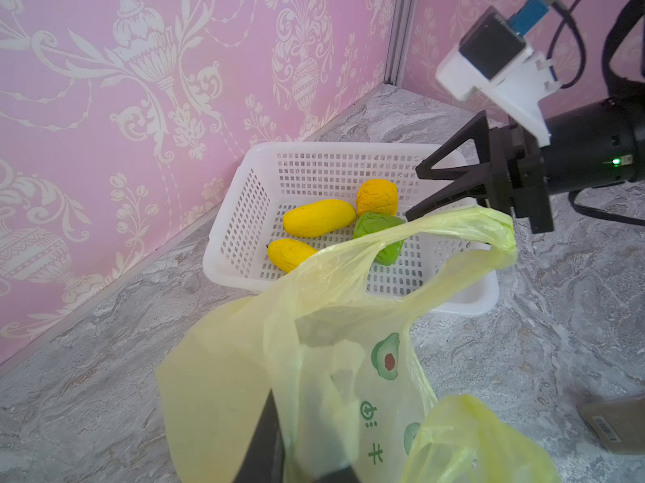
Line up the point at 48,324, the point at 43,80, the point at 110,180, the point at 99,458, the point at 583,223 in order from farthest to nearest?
the point at 583,223, the point at 48,324, the point at 110,180, the point at 99,458, the point at 43,80

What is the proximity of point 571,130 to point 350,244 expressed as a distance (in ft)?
0.625

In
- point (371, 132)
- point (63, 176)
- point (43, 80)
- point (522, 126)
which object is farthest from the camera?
point (371, 132)

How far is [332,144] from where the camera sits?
1.503ft

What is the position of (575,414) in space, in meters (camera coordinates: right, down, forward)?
(0.284, 0.184, 0.342)

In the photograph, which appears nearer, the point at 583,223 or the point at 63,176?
the point at 63,176

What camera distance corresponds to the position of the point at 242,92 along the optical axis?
0.473 meters

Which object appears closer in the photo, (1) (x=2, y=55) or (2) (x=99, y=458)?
(1) (x=2, y=55)

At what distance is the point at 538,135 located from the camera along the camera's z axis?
21.9cm

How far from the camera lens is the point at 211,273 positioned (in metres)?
0.333

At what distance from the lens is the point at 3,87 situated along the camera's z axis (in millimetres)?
254

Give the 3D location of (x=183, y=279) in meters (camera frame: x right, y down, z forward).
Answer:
(-0.241, 0.062, 0.448)

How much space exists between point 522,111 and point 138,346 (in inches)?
20.39

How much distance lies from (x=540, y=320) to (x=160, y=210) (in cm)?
61.2

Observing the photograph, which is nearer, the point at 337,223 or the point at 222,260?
the point at 222,260

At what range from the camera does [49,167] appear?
1.039 feet

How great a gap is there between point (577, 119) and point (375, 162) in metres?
0.268

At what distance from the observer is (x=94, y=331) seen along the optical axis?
399mm

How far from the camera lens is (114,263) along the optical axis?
45.1cm

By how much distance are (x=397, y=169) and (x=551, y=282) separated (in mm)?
270

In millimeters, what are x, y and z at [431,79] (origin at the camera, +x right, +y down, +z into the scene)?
(286, -406, 754)

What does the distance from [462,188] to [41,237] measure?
1.722 feet

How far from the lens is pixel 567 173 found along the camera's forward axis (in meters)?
0.220
